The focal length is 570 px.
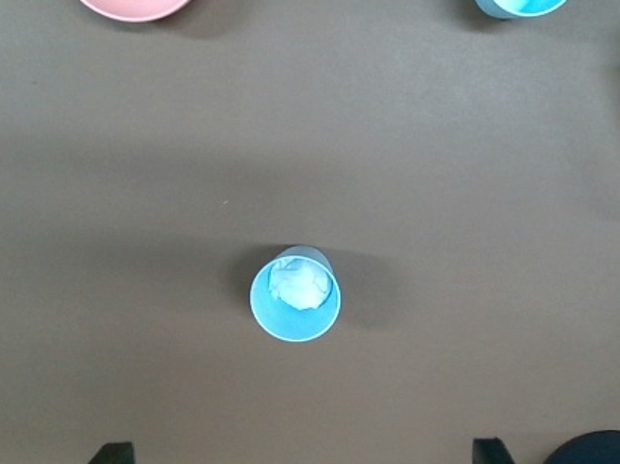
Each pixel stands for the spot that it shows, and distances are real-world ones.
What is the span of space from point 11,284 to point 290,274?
28.5 cm

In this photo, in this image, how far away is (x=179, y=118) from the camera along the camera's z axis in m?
0.539

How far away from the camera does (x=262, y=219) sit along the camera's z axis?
0.554 meters

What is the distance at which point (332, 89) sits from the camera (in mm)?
523

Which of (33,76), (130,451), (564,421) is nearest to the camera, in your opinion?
(130,451)

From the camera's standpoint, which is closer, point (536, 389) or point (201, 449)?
point (536, 389)

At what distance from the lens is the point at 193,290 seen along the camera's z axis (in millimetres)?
574

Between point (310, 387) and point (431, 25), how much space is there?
1.216 feet

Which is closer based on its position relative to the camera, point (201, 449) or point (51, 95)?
point (51, 95)

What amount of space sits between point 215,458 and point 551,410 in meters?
0.358

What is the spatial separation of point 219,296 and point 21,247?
0.655 feet

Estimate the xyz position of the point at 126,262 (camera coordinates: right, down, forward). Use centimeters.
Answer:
(-17.9, 3.0, 57.2)

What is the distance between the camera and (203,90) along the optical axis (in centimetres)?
53.2

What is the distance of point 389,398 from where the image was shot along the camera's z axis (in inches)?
23.05

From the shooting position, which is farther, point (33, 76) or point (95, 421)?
point (95, 421)

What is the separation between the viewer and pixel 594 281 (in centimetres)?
54.5

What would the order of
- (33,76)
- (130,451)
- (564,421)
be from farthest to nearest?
(564,421), (33,76), (130,451)

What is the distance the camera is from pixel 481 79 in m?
0.512

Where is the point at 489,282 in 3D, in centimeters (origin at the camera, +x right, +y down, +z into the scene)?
(17.6, 5.0, 55.2)

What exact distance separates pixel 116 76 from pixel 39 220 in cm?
16.1

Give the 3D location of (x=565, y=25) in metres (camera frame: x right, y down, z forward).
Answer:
(0.229, -0.184, 0.498)

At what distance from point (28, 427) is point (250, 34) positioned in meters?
0.468

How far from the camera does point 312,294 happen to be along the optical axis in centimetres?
53.0
